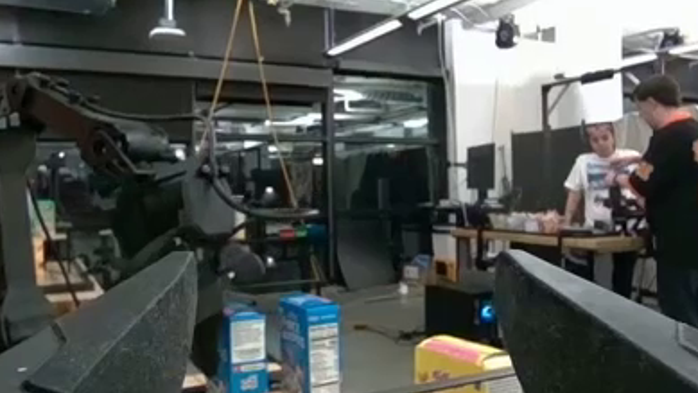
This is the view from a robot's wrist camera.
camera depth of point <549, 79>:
195.8 inches
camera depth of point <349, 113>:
195.6 inches
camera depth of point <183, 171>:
20.8 inches
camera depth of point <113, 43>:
173.0 inches
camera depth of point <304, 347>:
25.4 inches
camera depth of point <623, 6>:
187.9 inches
